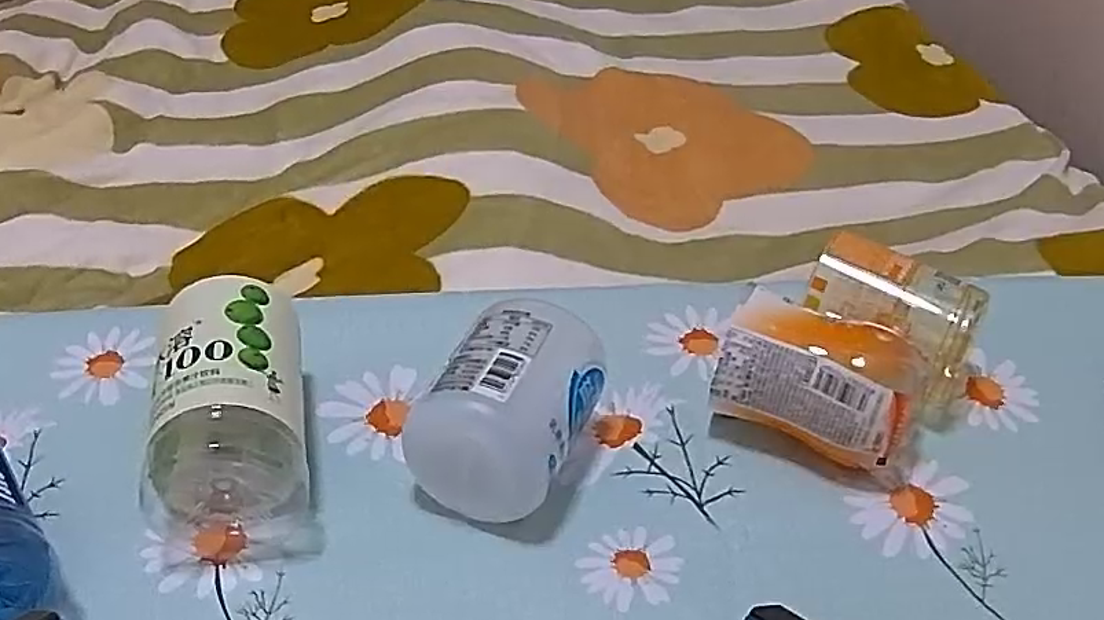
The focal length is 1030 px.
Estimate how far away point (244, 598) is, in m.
0.370
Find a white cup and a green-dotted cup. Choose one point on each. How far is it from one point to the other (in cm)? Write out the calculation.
White cup: pixel (509, 407), depth ≈ 35.9 cm
Green-dotted cup: pixel (226, 414), depth ≈ 36.3 cm
Offset in the image plane ≈ 10.0 cm
Depth offset = 36.3 - 35.9 = 0.4 cm
Total distance = √(offset in the image plane² + depth offset²) = √(10.0² + 0.4²) = 10.0 cm
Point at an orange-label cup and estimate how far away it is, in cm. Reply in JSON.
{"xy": [817, 388], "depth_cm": 37.7}
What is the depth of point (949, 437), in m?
0.410
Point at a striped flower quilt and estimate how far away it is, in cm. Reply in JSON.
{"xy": [424, 105], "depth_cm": 93.7}
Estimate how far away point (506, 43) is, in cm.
103.2
